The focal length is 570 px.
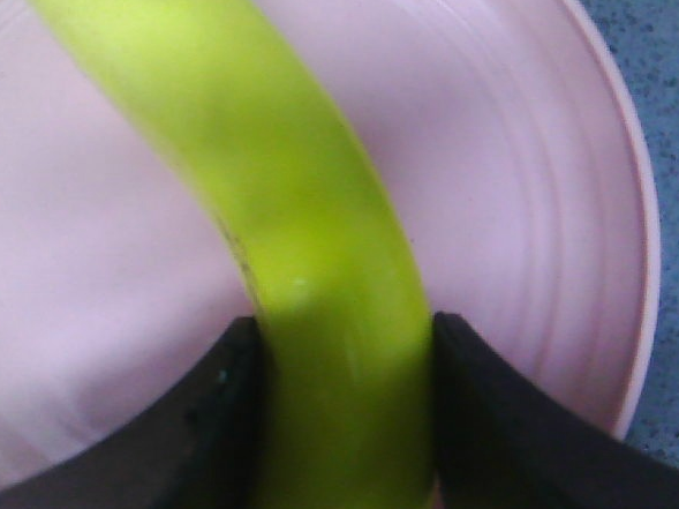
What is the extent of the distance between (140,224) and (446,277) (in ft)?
0.25

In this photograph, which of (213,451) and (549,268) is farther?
(549,268)

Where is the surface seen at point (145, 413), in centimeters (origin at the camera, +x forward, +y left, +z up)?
(7.8, 2.6, -2.1)

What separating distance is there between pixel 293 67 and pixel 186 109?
29 mm

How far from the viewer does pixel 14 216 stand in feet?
0.46

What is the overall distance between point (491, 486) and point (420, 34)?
112mm

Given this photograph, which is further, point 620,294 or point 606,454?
point 620,294

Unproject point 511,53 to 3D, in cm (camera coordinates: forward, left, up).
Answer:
(14.8, -4.5, 5.3)

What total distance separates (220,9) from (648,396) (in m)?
0.14

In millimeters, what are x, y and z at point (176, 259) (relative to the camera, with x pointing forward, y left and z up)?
(140, 40, -1)

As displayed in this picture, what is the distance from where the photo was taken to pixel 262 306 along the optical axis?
0.377ft

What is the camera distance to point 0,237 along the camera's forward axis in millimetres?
140

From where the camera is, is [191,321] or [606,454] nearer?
[606,454]

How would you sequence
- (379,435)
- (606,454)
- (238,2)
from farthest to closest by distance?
(238,2)
(379,435)
(606,454)

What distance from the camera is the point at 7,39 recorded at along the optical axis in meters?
0.14

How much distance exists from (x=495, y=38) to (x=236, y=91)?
0.07 m

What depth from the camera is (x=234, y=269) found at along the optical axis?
0.14 meters

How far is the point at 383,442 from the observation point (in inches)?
4.32

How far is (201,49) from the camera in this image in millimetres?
113

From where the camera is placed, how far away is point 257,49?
12.0 centimetres

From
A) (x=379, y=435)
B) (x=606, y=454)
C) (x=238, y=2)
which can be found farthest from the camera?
(x=238, y=2)

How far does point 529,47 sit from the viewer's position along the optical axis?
14.7 centimetres
